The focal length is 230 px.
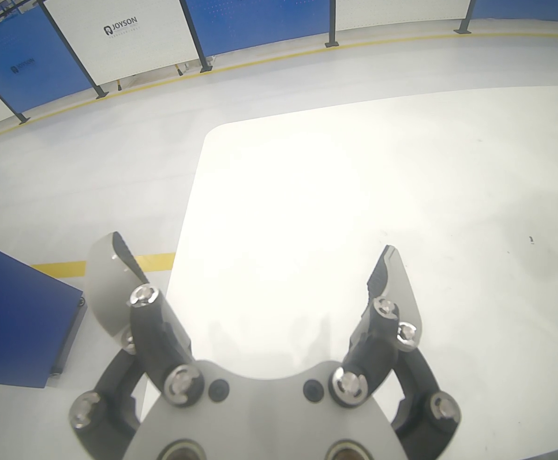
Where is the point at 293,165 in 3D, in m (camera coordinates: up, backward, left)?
(0.118, -0.411, -0.026)

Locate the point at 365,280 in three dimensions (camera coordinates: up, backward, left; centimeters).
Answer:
(-6.1, -27.0, -10.4)

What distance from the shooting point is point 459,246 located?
11.08 inches

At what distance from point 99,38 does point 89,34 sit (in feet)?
0.380

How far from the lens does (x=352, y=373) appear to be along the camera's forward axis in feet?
0.194

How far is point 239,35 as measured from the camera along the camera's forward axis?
2.501 m

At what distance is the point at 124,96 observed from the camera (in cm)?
280.2

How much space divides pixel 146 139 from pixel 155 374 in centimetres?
244.0

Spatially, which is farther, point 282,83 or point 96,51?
point 96,51

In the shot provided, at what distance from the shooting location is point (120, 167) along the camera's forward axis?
1816mm

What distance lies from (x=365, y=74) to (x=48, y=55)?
386.4 cm

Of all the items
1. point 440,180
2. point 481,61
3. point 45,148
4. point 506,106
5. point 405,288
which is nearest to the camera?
point 405,288

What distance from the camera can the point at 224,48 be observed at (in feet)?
8.665

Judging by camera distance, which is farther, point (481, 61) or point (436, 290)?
point (481, 61)

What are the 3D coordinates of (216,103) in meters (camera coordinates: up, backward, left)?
(1.251, -2.191, 0.616)

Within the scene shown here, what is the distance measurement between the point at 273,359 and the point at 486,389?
0.204 m

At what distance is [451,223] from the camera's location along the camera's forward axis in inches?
11.86

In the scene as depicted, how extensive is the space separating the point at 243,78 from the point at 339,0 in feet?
3.989

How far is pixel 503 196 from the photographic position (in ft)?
1.035

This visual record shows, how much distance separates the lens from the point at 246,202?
37.0 centimetres

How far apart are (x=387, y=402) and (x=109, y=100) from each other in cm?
399.5

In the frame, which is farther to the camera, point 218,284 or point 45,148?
point 45,148

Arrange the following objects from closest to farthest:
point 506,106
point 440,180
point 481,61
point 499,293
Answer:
1. point 499,293
2. point 440,180
3. point 506,106
4. point 481,61
